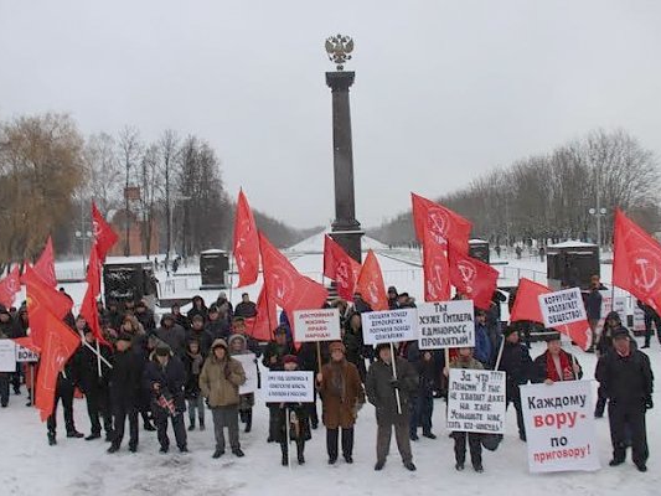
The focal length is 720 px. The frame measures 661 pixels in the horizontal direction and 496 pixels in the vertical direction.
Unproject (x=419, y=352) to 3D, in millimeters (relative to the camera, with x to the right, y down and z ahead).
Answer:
(1289, 1513, 10380)

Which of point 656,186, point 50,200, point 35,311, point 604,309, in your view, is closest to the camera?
point 35,311

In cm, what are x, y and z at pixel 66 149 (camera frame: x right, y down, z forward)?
(-1911, -713, 5176)

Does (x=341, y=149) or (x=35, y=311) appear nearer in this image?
(x=35, y=311)

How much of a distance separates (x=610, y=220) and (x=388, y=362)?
199ft

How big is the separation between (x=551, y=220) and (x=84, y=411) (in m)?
63.6

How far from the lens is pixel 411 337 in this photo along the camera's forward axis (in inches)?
378

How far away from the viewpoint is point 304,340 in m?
10.1

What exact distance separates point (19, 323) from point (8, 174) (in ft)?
132

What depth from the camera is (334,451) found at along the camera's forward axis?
30.1 ft

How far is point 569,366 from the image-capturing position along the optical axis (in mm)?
8896

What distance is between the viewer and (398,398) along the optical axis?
8.81 metres

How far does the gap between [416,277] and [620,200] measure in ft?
118

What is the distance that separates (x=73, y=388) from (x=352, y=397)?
4.46 metres

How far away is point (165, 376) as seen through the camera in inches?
381

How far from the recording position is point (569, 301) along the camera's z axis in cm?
930

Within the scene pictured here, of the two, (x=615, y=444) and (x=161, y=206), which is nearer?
(x=615, y=444)

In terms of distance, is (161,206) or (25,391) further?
(161,206)

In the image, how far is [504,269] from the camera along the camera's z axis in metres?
36.9

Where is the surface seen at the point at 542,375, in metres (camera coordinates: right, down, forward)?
(2.67, 1.60, 9.06)

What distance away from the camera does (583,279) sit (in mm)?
20930

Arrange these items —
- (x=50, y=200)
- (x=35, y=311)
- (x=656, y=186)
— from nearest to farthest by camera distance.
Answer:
(x=35, y=311), (x=50, y=200), (x=656, y=186)

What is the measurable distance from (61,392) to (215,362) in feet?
8.96
